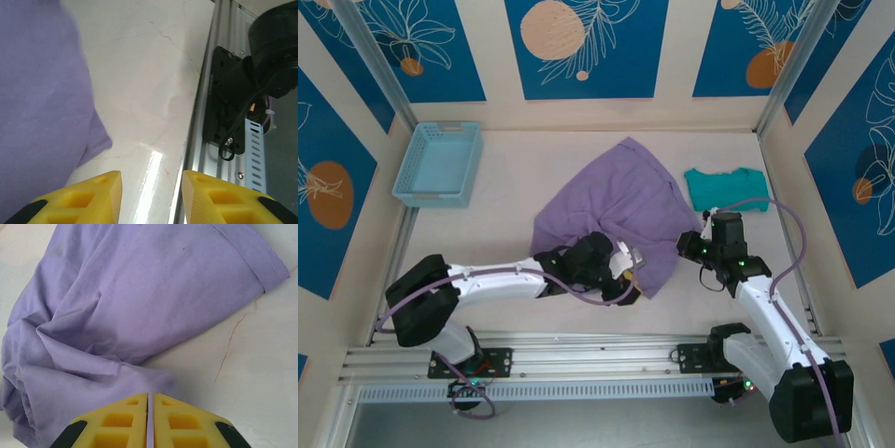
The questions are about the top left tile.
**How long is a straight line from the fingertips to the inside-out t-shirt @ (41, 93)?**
The gap is 0.17 metres.

